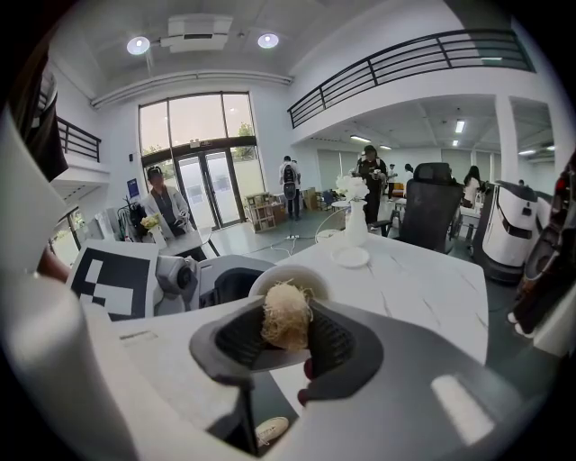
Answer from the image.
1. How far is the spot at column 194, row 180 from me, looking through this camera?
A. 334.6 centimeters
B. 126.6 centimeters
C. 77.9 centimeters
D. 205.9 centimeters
A
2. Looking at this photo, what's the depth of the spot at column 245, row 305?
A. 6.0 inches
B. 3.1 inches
B
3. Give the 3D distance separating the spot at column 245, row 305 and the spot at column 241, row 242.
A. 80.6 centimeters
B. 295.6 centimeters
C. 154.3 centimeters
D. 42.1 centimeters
B
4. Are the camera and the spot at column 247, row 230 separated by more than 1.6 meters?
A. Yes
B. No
A
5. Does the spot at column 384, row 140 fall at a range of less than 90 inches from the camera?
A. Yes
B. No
B
